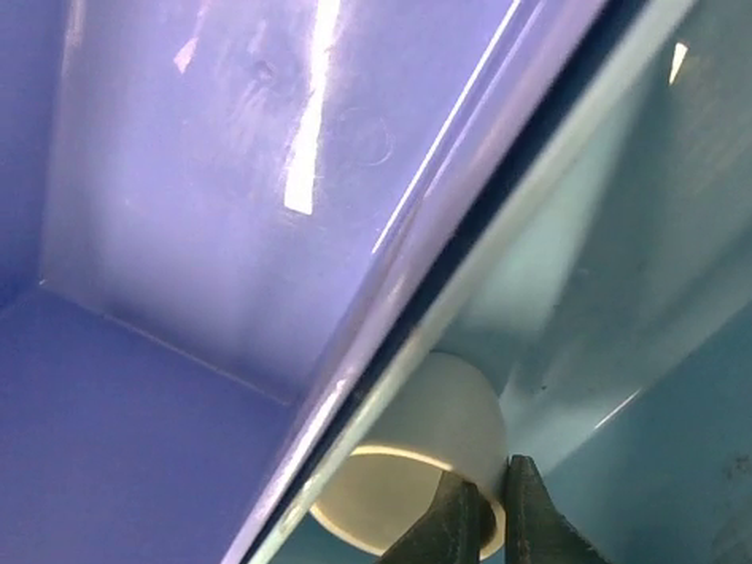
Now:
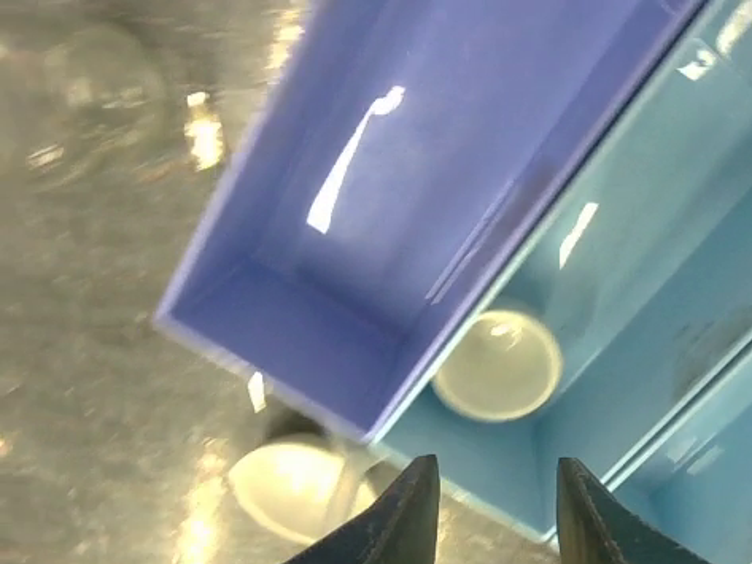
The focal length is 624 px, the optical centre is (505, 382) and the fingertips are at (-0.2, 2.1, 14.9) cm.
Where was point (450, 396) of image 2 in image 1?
[342, 534]
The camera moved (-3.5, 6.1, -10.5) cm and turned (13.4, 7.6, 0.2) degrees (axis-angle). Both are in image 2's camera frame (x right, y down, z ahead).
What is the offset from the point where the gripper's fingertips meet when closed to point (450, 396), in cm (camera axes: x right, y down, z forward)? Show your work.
Same point in image 1: (342, 534)
Lens distortion: small
Without the rotation = (342, 534) rotated by (-13.4, -7.6, -0.2) degrees = (230, 714)
Shift in y = 714 - 396 = 318 px
Pixels from centre = 714 - 382 = 332 px
Depth = (focal length * move down - pixels from centre * move ahead) / shift = (624 * 6.1 - 332 * (-10.5)) / 318 = (3806.4 - (-3486)) / 318 = 7292.4 / 318 = 22.9 cm
Right of the camera = (x - centre x) * depth / focal length = (450 - 505) * 22.9 / 624 = -2.0 cm
Down from the camera = (y - centre y) * depth / focal length = (396 - 382) * 22.9 / 624 = 0.5 cm
From the fingertips = (right, down, depth) - fingertips = (-2.0, 0.5, 22.9) - (-0.2, 2.1, 14.9) = (-1.8, -1.6, 8.0) cm
Would closing now pinch that exact spot? no
